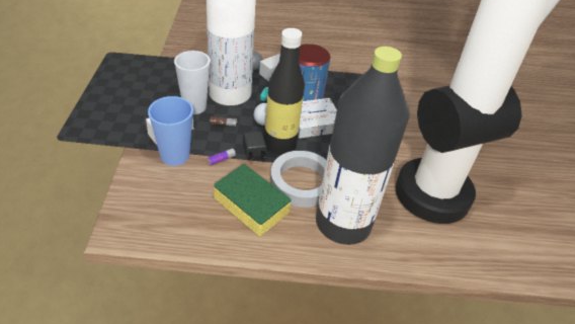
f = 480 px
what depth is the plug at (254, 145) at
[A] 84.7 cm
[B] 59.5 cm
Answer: A
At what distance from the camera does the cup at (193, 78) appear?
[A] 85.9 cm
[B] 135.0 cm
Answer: A
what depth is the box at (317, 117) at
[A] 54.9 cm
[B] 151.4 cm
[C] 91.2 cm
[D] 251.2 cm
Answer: C
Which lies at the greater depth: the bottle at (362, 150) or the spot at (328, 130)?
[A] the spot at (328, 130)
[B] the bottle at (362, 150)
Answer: A
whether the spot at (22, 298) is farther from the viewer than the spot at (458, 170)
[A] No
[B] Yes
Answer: B
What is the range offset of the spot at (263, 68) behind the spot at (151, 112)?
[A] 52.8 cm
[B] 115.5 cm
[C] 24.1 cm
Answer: C
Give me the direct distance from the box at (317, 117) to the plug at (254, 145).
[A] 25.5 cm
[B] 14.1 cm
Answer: B
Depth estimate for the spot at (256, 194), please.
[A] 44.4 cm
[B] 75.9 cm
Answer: B
